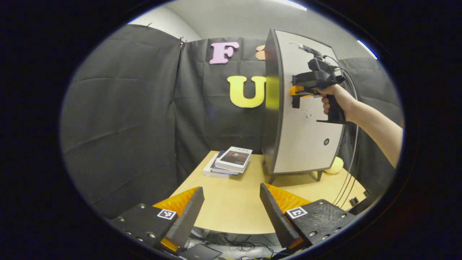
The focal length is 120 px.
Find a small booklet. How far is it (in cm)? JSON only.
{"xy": [233, 161], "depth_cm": 68.7}
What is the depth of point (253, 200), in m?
0.476
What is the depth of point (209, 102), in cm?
97.6
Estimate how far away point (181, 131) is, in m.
1.013
